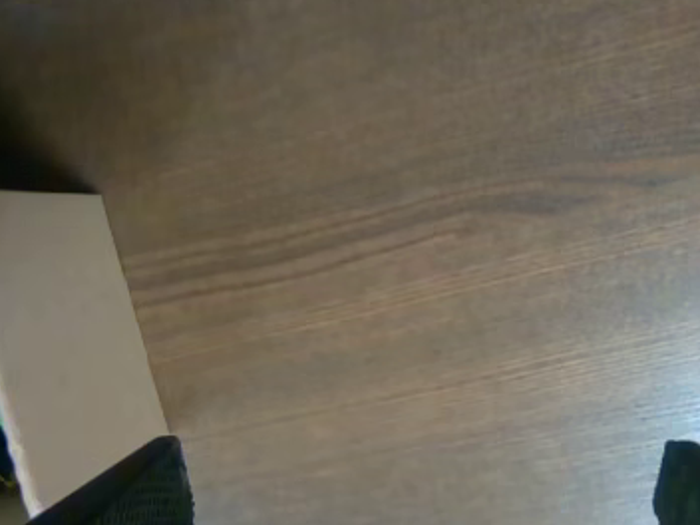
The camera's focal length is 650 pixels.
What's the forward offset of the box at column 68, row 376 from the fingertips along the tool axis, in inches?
6
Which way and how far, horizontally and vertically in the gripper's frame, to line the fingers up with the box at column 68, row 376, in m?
0.16 to the left, 0.11 down
